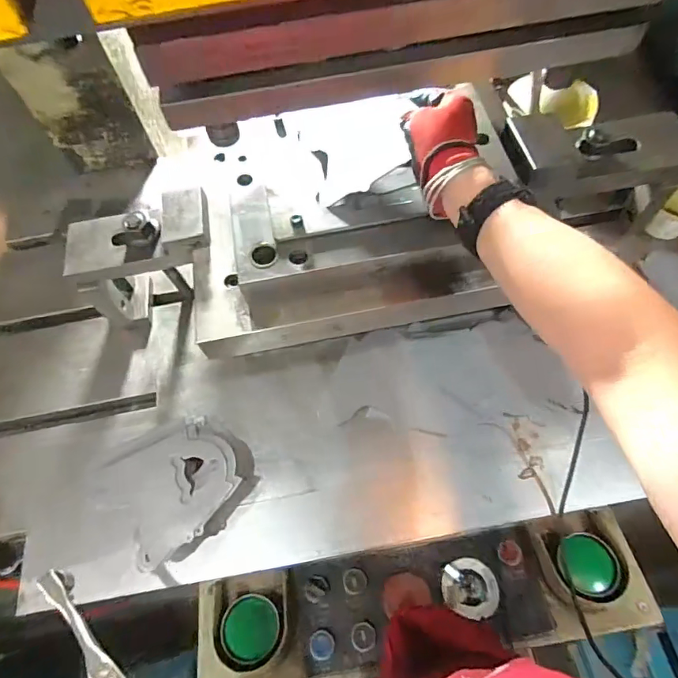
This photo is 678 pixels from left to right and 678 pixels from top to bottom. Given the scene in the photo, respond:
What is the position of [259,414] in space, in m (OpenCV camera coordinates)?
(-0.104, 0.099, 0.606)

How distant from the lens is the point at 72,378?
65.0 centimetres

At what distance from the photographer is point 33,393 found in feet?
2.139

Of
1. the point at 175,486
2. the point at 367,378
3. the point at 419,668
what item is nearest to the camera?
the point at 419,668

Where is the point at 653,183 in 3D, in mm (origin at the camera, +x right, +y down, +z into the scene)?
(429, -212, 629)

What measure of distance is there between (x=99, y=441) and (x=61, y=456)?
1.80 inches

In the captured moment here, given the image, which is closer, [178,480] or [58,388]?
[178,480]

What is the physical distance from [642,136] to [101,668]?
0.792 metres

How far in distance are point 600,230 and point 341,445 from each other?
0.498 meters

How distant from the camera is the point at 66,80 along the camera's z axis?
2.205 ft

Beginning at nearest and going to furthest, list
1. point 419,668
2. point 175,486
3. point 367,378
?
1. point 419,668
2. point 175,486
3. point 367,378

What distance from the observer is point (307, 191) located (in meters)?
0.509

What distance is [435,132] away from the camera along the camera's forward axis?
390mm

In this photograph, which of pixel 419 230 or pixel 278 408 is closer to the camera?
pixel 419 230

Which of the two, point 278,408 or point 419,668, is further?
point 278,408

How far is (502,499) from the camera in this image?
54.6 centimetres

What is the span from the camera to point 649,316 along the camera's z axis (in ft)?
0.892

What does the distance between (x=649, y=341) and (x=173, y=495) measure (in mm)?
476

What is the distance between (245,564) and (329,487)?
129 mm

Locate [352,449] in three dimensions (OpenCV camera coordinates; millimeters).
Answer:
(16, 139, 583)

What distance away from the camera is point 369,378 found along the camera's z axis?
0.596 m

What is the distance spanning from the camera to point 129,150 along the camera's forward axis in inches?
31.18

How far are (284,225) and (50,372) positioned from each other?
0.432 meters
